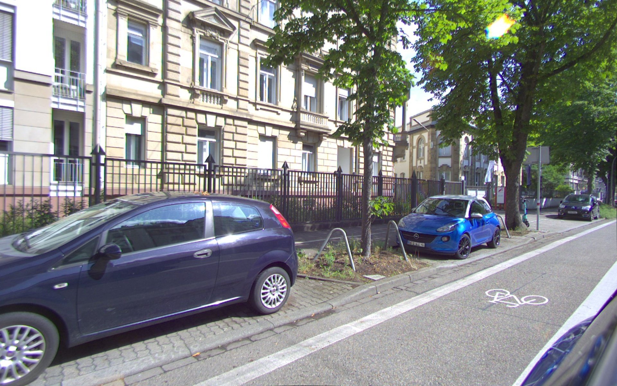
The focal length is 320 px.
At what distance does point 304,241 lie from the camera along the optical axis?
8683 millimetres

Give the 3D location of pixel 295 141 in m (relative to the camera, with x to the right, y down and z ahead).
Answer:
(-0.52, -2.58, 17.98)

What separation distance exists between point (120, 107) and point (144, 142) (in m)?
1.52

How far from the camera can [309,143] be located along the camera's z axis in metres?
19.0

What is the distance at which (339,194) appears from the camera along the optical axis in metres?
11.9

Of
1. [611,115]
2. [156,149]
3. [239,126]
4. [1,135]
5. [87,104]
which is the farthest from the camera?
[611,115]

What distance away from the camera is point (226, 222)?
361 centimetres

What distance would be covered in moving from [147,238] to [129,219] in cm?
118

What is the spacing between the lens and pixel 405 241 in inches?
317

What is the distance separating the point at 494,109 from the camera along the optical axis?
42.4 feet

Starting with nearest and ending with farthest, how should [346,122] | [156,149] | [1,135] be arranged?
[346,122]
[1,135]
[156,149]

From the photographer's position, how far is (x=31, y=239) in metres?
3.01

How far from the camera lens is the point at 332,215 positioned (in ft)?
38.5

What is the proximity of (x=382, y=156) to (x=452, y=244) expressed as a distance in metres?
16.2

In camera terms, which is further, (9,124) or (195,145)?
(195,145)

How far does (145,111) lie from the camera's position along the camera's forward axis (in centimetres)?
1292

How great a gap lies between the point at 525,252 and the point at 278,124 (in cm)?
1227

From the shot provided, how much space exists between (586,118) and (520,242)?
19.9 meters

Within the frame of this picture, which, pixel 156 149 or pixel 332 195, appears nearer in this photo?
pixel 332 195

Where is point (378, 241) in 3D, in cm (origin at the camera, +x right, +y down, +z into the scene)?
(218, 145, 935)

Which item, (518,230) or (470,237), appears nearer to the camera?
(470,237)

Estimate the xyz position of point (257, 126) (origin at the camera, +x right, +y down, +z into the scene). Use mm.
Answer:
(-2384, -3081, 16403)

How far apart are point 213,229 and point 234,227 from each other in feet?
2.61
